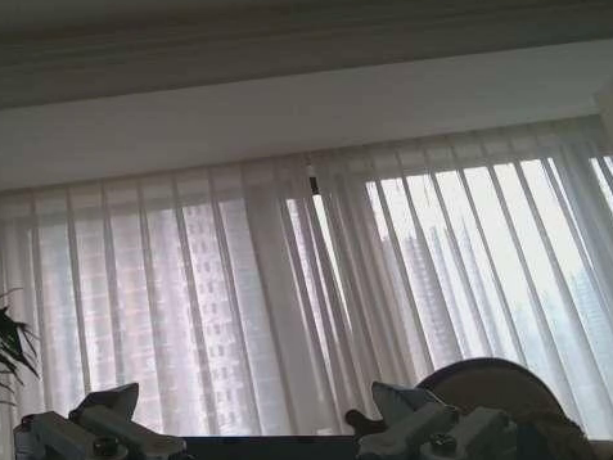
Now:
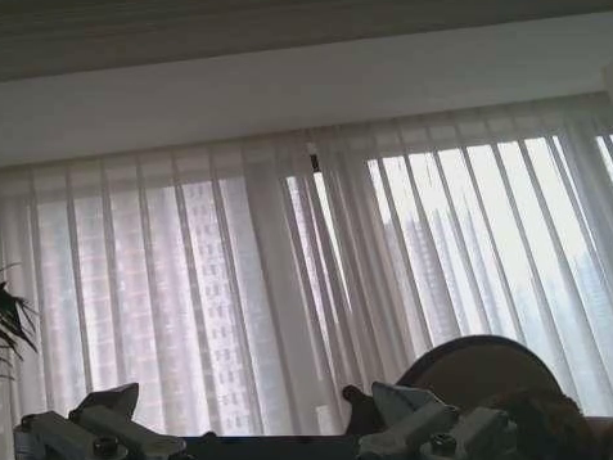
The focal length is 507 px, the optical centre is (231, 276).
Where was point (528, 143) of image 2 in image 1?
[524, 165]
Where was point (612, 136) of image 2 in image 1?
[606, 158]
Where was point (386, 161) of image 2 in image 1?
[384, 183]
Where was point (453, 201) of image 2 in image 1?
[450, 221]
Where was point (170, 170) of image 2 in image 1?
[170, 193]
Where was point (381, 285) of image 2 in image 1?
[381, 307]
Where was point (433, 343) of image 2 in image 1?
[435, 365]
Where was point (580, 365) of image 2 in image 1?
[581, 385]
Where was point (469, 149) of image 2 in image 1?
[466, 171]
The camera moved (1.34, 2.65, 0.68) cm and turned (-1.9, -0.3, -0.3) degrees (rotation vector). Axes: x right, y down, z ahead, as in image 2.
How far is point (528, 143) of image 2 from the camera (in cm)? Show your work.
In image 1: (524, 165)
Lens distortion: small
Without the rotation = (524, 165) rotated by (1.9, 0.3, 0.3) degrees = (530, 148)
Shift in y = 148 - 143 = 5 px, too small to triangulate
Estimated depth ≈ 286.3 cm
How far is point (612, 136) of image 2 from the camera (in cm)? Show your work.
In image 1: (606, 158)
Lens distortion: small
Without the rotation = (606, 158) rotated by (1.9, 0.3, 0.3) degrees = (614, 142)
Shift in y = 142 - 136 = 6 px, too small to triangulate
Estimated depth ≈ 290.4 cm
